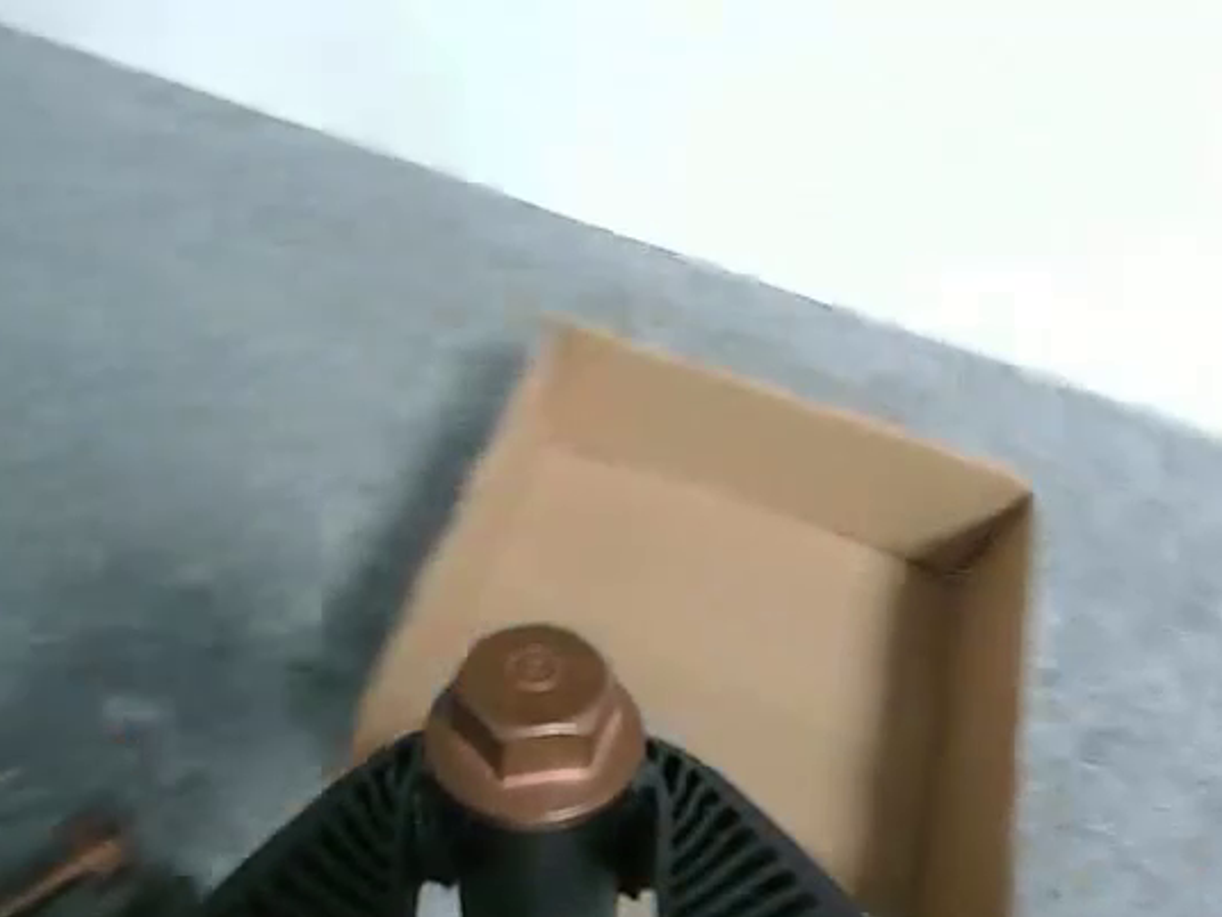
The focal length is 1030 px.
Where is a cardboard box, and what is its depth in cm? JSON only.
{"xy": [796, 575], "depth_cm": 33.1}
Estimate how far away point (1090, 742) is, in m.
0.32
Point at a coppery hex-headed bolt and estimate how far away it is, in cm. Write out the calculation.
Location: (534, 731)
Opposite edges: (455, 678), (624, 786)
Size in pixels = √((624 - 455)² + (786 - 678)²) = 201 px
Physical size ≈ 2.1 cm
Depth = focal length × physical size / size in pixels = 1030 × 2.1 / 201 = 10.8 cm
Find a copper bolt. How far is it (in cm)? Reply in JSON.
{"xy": [99, 854], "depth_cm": 24.9}
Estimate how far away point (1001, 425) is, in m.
0.39
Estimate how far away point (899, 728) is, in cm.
30.7
